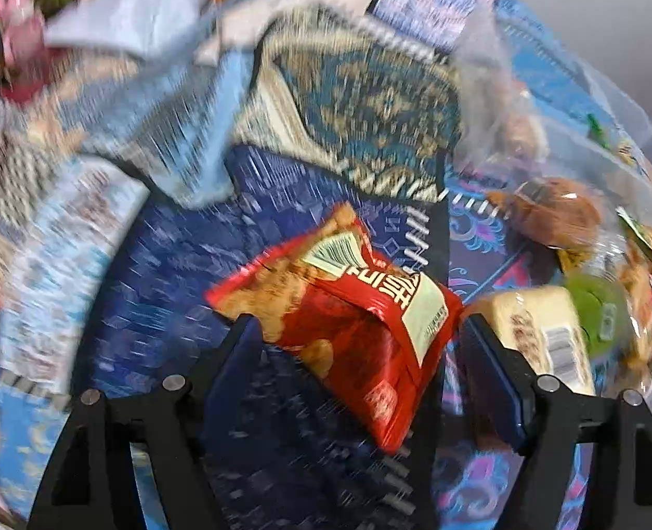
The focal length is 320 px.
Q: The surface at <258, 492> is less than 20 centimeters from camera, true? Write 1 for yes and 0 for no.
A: 1
